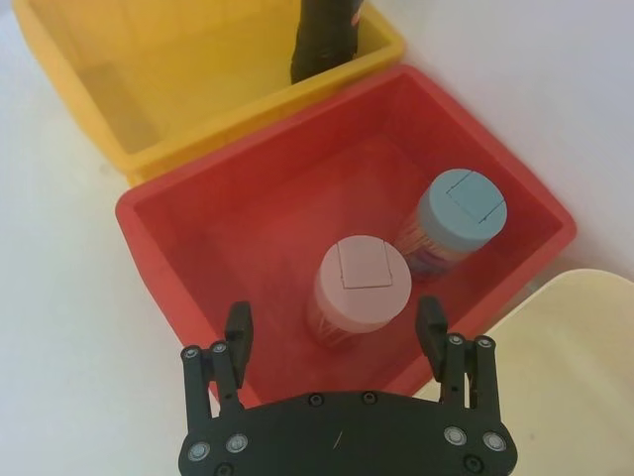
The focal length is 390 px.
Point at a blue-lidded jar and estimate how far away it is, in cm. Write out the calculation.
Pixel: (459, 213)
Opposite edges: (427, 191), (469, 253)
Span in the image = √((469 − 427)² + (253 − 191)²) = 75 px
True span ≈ 4.6 cm
Distance from the camera = focal length × true span / span in the image = 390 × 4.6 / 75 = 23.9 cm
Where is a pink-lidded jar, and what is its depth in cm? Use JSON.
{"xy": [362, 292], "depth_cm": 20.1}
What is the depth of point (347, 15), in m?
0.27
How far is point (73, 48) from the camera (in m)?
0.32
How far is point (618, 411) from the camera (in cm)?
27.2
